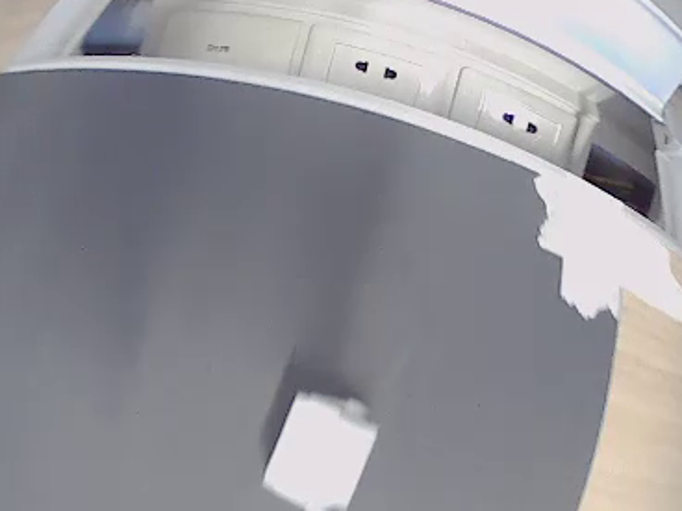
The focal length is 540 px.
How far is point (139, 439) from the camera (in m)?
0.143
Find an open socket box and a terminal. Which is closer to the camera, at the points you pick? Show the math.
Open socket box: at (390, 52), depth ≈ 24.8 cm
Terminal: at (319, 454), depth ≈ 13.7 cm
Depths: 13.7 < 24.8
Closer: terminal
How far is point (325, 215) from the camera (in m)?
0.155
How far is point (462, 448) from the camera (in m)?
0.146
